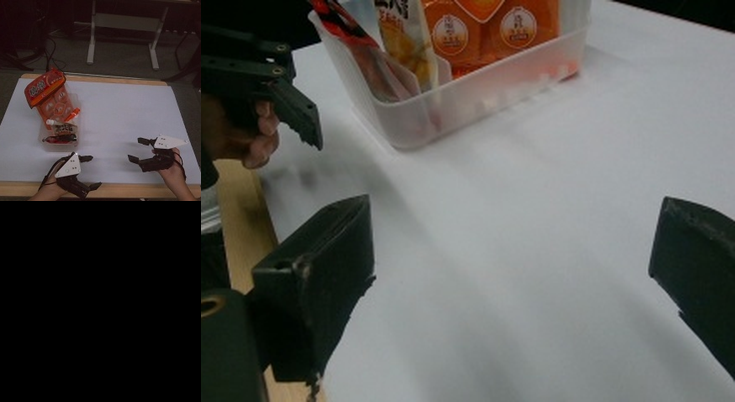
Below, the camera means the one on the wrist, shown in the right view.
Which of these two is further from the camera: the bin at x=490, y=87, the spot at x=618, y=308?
bin at x=490, y=87

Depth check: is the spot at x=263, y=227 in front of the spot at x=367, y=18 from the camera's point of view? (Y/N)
Y.

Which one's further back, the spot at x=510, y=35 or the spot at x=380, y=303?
spot at x=510, y=35

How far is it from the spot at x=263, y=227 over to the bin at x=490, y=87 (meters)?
0.218

